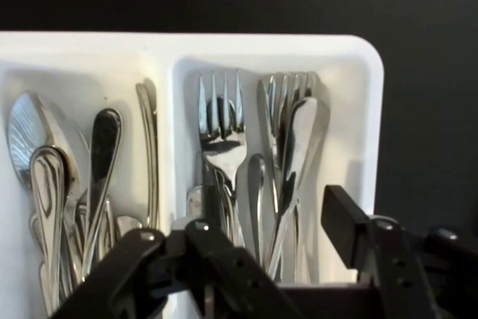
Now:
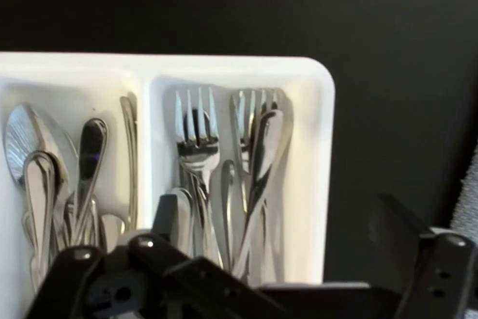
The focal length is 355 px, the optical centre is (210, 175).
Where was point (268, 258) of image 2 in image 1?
[301, 262]
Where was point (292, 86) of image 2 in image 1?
[330, 69]
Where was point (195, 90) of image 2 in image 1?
[221, 75]
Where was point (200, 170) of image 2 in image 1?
[225, 165]
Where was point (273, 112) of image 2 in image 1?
[306, 100]
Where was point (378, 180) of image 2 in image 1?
[420, 173]
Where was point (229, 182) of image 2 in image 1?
[259, 178]
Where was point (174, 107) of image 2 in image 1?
[197, 95]
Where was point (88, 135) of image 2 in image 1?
[100, 127]
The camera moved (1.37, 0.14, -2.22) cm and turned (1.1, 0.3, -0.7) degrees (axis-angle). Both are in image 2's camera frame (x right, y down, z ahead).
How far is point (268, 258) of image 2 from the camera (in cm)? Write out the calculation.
In image 1: (301, 262)
Lens distortion: small
Corrected for the turn = (301, 262) rotated by (-1.1, -0.3, 0.7) degrees = (298, 270)
Disparity in x = 298 - 268 = 30 px
Pixels from centre = 298 - 210 = 88 px
Depth = (focal length * move right - pixels from centre * move ahead) / disparity = (355 * 1.37 - 88 * (-2.22)) / 30 = (486.35 - (-195.36)) / 30 = 681.71 / 30 = 22.7 cm
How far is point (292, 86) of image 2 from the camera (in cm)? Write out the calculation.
In image 1: (330, 69)
Lens distortion: small
Corrected for the turn = (330, 69) rotated by (-1.1, -0.3, 0.7) degrees = (329, 78)
Disparity in x = 329 - 292 = 37 px
Pixels from centre = 329 - 210 = 119 px
Depth = (focal length * move right - pixels from centre * move ahead) / disparity = (355 * 1.37 - 119 * (-2.22)) / 37 = (486.35 - (-264.18)) / 37 = 750.53 / 37 = 20.3 cm
